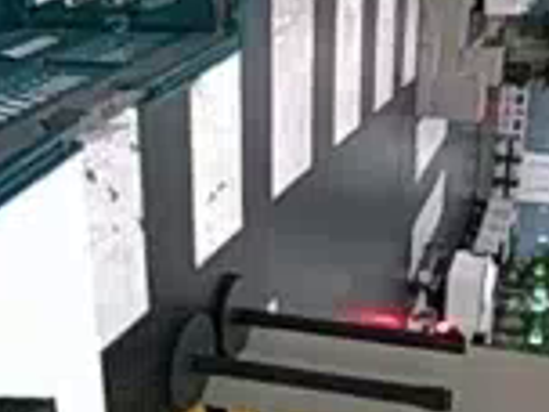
The picture puts point [207, 402] at a depth of nine feet.
Point [254, 45] and point [9, 218] are eight feet apart.
Point [254, 45] appears at a camera distance of ten feet.
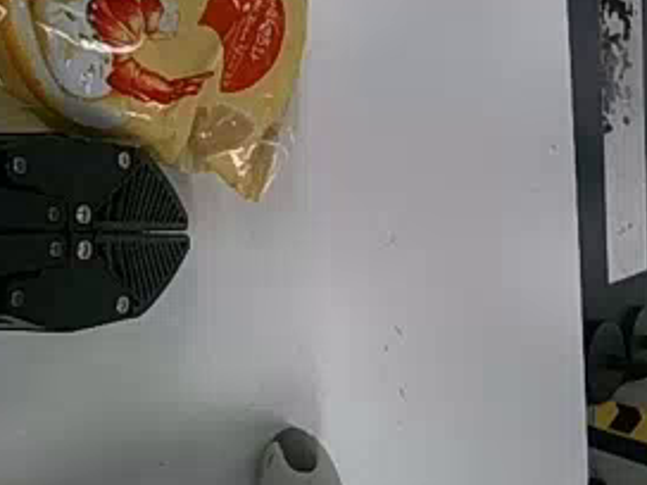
The picture puts point [593, 117] at a depth of six feet.
Point [593, 117] and point [200, 350] are seven feet apart.
Point [377, 374] appears at a camera distance of one foot.
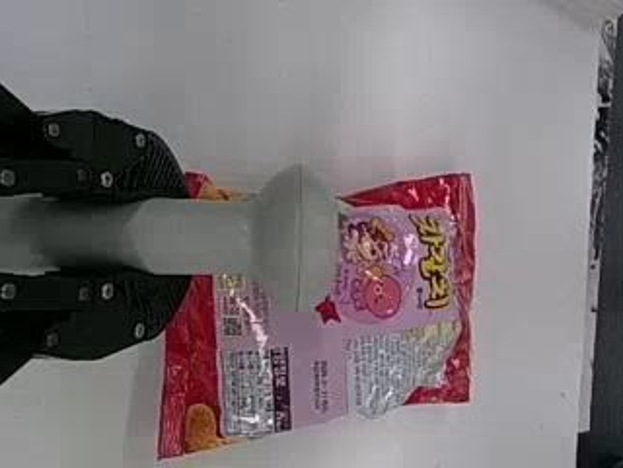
Point [415, 260] and point [0, 57] are one foot apart.
Point [405, 219] appears at a camera distance of one foot.
